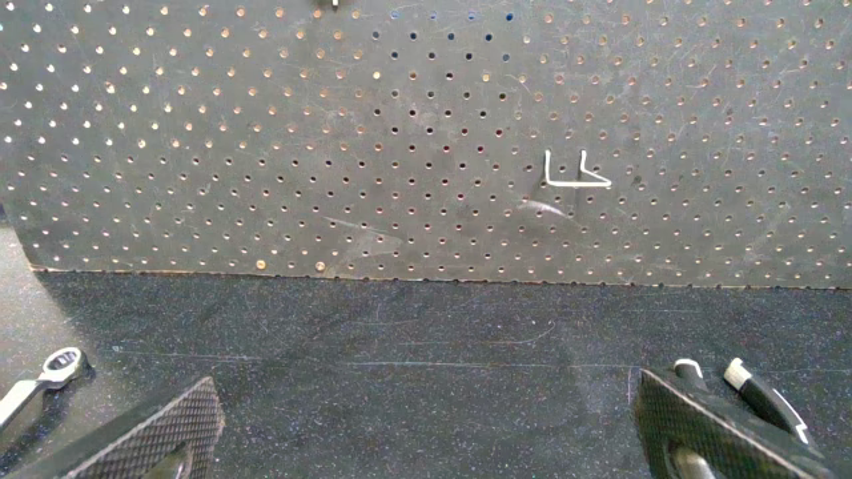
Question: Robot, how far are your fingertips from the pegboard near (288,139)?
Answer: 27.2 centimeters, roughly.

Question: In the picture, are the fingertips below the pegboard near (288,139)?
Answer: Yes.

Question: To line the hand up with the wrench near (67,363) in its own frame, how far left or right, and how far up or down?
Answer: Go 24.0 centimeters to the left and 12.4 centimeters down.

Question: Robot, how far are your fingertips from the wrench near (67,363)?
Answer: 30.0 centimeters, roughly.

